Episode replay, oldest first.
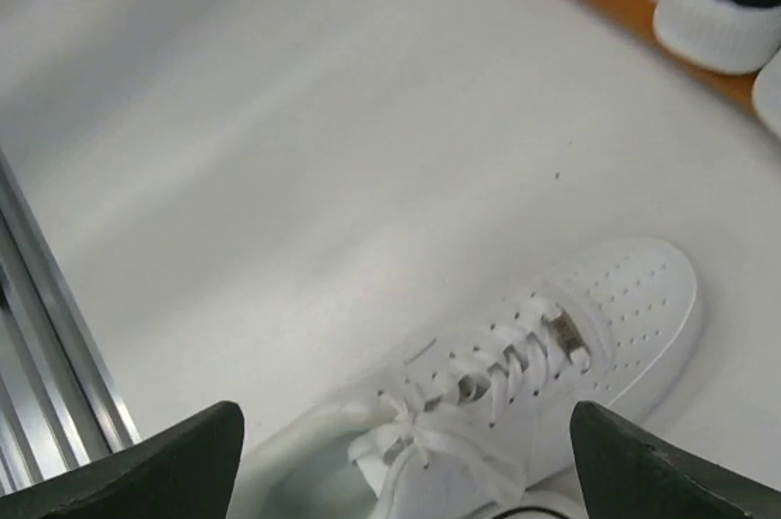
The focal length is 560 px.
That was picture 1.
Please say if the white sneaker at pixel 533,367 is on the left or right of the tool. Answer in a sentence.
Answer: To grasp the white sneaker at pixel 533,367, the jaws have to slide right.
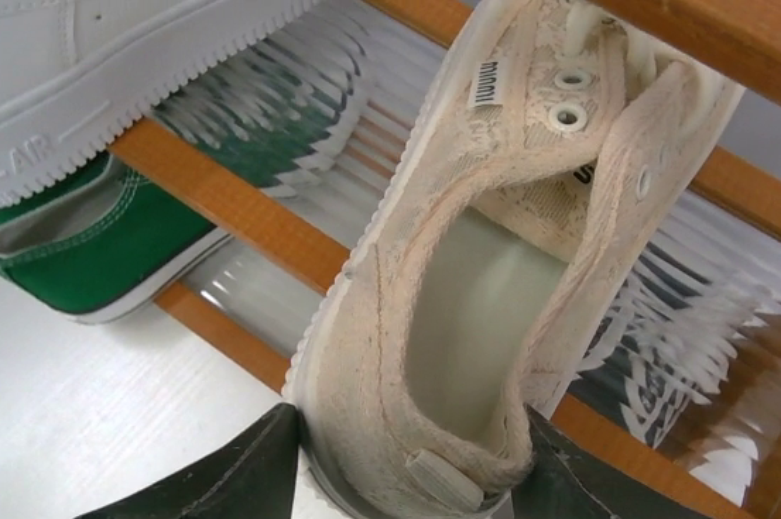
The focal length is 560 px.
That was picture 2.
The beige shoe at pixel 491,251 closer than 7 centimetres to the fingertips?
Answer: yes
